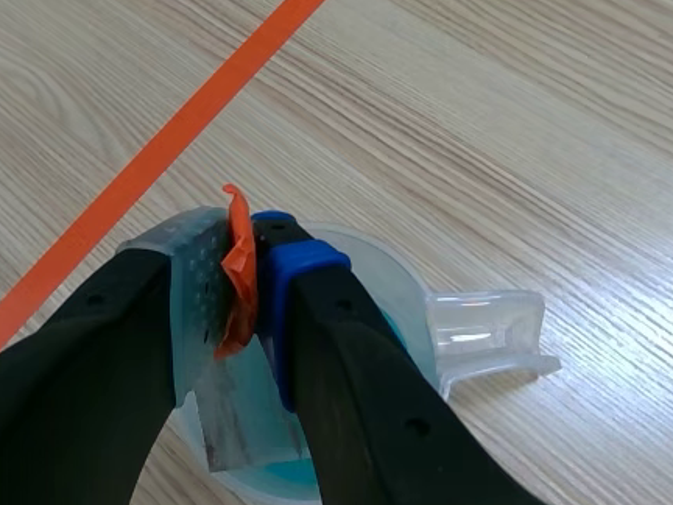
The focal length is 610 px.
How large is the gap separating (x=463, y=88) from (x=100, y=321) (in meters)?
0.276

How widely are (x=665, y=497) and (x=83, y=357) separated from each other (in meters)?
0.261

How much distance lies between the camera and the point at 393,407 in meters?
0.070

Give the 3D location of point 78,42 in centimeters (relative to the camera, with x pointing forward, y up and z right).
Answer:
(35.8, 12.9, -15.8)

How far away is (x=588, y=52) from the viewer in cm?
31.9

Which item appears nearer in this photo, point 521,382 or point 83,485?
point 83,485

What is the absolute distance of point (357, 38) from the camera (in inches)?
13.25

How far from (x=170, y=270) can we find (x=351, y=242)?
20.5 cm

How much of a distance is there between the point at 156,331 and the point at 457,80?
26.6cm

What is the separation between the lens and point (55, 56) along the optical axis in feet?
1.169

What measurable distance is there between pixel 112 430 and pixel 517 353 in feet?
0.741

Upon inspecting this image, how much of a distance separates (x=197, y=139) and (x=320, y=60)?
0.267 ft

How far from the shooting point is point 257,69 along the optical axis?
337mm

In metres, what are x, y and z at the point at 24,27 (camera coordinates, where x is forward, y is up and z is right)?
(0.366, 0.143, -0.198)

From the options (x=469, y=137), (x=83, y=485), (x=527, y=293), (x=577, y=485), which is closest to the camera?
(x=83, y=485)

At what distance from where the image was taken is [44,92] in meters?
0.350

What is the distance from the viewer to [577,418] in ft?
0.888

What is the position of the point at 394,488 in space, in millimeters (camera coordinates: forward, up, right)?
(59, -22, 5)

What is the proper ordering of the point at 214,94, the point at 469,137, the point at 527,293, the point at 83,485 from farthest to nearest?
the point at 214,94 > the point at 469,137 > the point at 527,293 > the point at 83,485

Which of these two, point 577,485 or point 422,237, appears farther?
point 422,237

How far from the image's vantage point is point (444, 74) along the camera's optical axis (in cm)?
32.4

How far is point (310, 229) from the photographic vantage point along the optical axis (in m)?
0.307

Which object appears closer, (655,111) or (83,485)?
(83,485)
